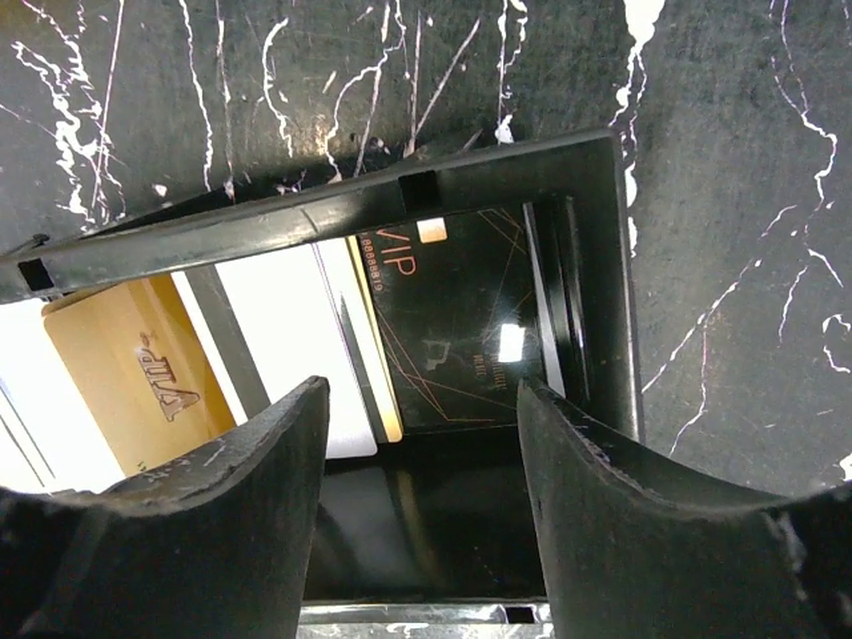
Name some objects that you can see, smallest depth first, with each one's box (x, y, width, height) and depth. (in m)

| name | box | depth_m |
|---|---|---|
| black plastic tray | [0, 132, 643, 309] | 0.095 |
| black VIP card | [358, 206, 185, 225] | 0.185 |

